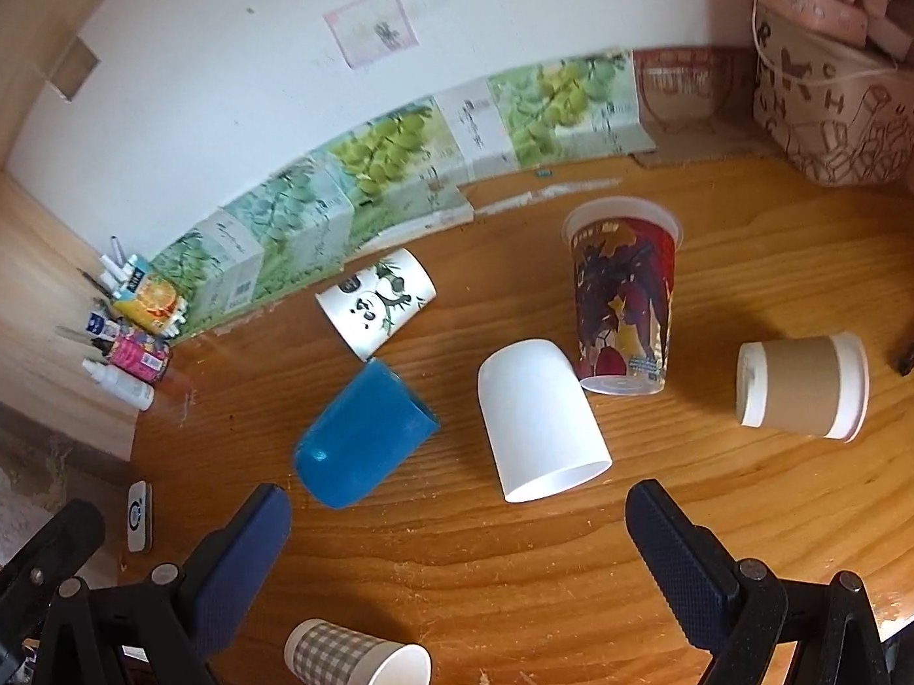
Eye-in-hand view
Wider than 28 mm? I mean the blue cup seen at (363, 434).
Yes
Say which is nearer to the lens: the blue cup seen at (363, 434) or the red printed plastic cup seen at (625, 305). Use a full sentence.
Between the blue cup seen at (363, 434) and the red printed plastic cup seen at (625, 305), the one closer to the camera is the red printed plastic cup.
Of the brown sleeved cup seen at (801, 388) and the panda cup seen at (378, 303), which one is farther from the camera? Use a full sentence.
In this photo, of the panda cup seen at (378, 303) and the brown sleeved cup seen at (801, 388), the more distant one is the panda cup.
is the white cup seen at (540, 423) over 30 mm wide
Yes
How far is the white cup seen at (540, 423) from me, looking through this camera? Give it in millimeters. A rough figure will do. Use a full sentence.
As far as I can tell, the white cup seen at (540, 423) is 220 mm from the camera.
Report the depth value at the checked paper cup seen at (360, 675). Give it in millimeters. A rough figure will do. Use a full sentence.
As far as I can tell, the checked paper cup seen at (360, 675) is 174 mm from the camera.
